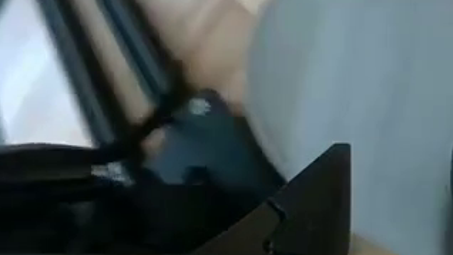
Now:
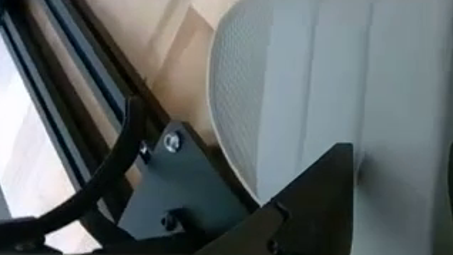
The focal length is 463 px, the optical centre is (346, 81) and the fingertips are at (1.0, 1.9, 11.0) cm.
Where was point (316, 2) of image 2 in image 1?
[357, 0]
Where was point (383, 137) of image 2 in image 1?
[407, 129]
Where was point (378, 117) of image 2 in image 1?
[406, 109]
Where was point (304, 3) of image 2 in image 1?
[345, 0]
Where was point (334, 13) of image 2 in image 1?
[373, 12]
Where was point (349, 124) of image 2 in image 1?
[379, 115]
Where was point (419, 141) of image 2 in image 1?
[441, 134]
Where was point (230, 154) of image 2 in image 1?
[258, 123]
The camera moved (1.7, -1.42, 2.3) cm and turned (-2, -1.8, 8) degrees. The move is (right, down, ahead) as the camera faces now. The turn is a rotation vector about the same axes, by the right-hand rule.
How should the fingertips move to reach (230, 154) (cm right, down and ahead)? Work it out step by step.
In image 1: (258, 123)
Lens distortion: small
Corrected for the turn = (258, 123) rotated by (2, 1.8, -8) degrees = (279, 117)
Disparity in x = 279 − 230 = 49 px
Pixels from centre = 279 − 346 = -67 px
Depth = (focal length × move right − pixels from centre × move ahead) ÷ disparity = (463 × 1.7 − (-67) × 2.3) ÷ 49 = (787.1 − (-154.1)) ÷ 49 = 941.2 ÷ 49 = 19.2 cm
Right of the camera = (x − centre x) × depth ÷ focal length = (230 − 346) × 19.2 ÷ 463 = -4.8 cm
Down from the camera = (y − centre y) × depth ÷ focal length = (154 − 81) × 19.2 ÷ 463 = 3.0 cm
From the fingertips = (right, down, depth) − fingertips = (-4.8, 3.0, 19.2) − (1.0, 1.9, 11.0) = (-5.8, 1.1, 8.2) cm
Between the fingers? no
